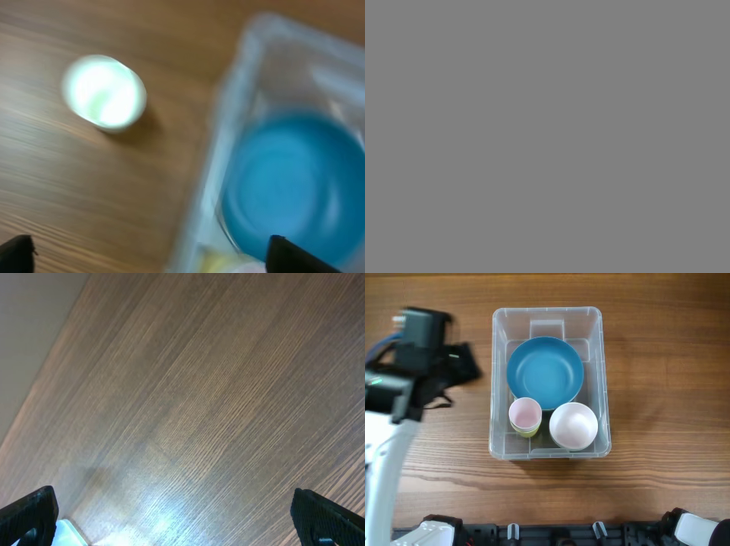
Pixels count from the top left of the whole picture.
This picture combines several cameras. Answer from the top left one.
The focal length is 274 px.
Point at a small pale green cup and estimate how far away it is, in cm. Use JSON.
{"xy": [103, 92], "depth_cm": 30.6}
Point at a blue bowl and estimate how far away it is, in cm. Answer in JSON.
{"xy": [299, 189], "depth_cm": 37.5}
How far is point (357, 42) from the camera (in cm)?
44.5
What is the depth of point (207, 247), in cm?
37.4
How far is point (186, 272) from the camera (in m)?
0.367
